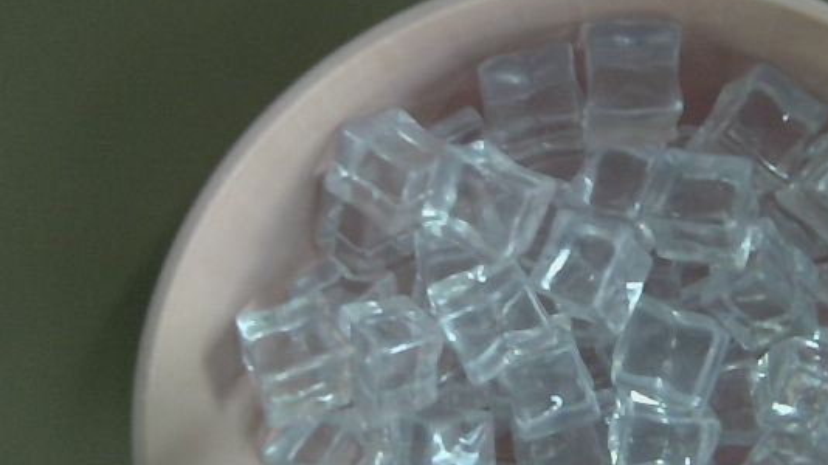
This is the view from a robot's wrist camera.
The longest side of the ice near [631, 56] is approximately 3 centimeters.
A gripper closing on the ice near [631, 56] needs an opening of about 2 centimeters.
